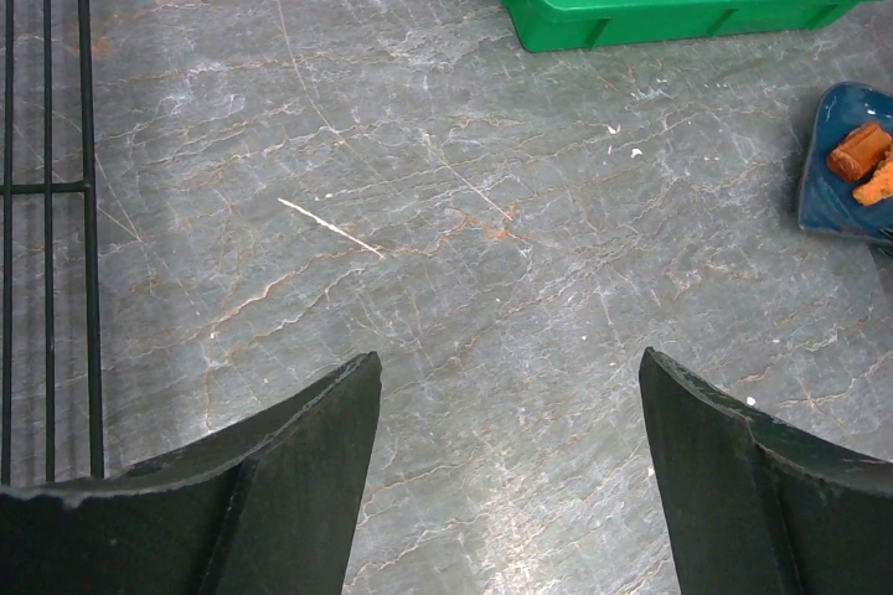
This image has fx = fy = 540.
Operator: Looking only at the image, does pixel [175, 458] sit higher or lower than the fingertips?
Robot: Lower.
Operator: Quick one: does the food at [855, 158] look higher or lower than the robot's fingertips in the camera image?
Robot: Higher.
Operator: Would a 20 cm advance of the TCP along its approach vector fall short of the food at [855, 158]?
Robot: Yes.
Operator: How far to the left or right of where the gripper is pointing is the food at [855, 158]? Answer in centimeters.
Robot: Right by 28.4 cm.
